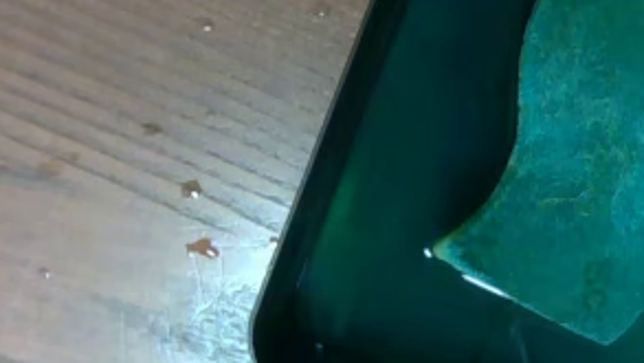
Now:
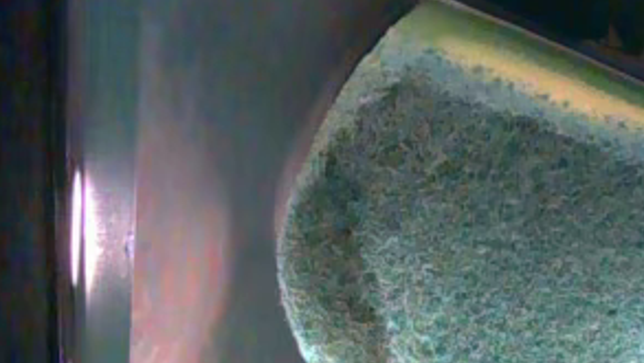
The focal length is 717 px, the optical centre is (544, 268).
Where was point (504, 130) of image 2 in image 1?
out of view
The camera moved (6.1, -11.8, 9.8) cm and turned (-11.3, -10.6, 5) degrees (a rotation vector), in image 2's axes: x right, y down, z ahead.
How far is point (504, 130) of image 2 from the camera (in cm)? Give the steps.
In image 1: out of view, so can't triangulate
Depth: about 8.3 cm
